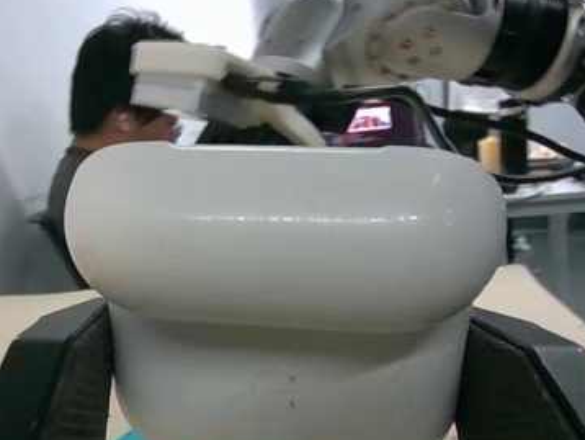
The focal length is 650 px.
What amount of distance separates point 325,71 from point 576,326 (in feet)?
0.993

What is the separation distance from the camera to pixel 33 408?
0.065 metres

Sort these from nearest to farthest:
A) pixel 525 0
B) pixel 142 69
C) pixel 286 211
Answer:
pixel 286 211, pixel 142 69, pixel 525 0

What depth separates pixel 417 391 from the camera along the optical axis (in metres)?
0.085

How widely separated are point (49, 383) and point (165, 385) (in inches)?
0.88

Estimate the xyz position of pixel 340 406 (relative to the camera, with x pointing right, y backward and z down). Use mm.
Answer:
(6, -85, 25)

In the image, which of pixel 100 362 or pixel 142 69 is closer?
pixel 100 362

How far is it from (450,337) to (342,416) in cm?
1.8

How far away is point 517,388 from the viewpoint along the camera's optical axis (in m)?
0.078

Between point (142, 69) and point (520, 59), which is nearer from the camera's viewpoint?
point (142, 69)

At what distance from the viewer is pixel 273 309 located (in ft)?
0.257

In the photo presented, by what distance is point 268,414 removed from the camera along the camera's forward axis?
86 millimetres

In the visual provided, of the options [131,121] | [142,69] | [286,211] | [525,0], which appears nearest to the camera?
[286,211]

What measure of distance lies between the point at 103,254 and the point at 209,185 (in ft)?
0.052

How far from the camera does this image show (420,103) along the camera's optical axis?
0.343m

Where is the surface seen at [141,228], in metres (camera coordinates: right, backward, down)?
(-0.019, -0.078, 0.001)

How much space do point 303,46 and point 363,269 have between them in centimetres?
26.9

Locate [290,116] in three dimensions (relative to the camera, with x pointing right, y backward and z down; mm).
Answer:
(-2, -302, -46)

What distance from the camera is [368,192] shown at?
0.078 m

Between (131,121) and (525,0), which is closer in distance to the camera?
(525,0)

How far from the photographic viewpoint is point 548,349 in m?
0.078

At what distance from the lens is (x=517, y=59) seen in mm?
353
